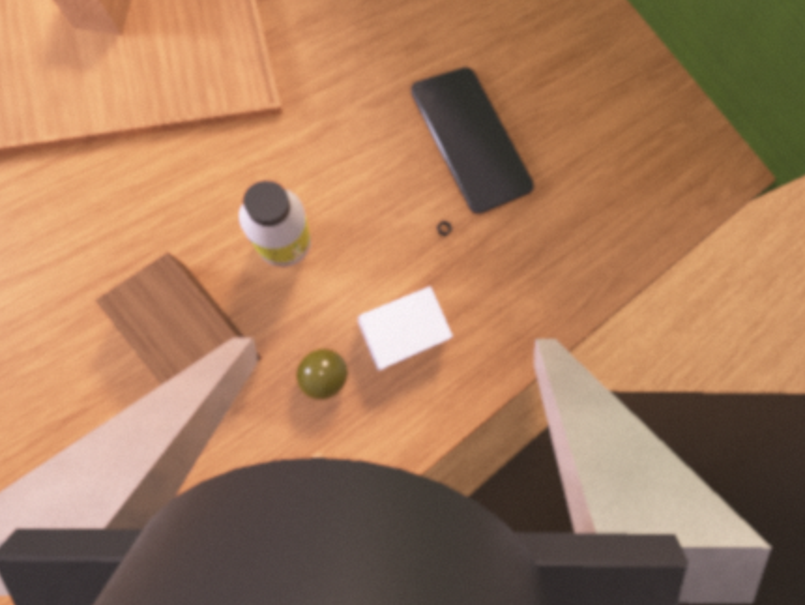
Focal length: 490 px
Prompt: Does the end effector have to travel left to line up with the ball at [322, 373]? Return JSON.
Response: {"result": true}

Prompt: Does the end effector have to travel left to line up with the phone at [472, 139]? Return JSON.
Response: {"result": false}

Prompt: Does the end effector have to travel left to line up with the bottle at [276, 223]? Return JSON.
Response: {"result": true}

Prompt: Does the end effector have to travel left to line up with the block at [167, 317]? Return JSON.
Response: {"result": true}

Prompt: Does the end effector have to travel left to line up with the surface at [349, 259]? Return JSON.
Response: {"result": true}

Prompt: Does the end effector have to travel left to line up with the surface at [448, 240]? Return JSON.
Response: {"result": false}

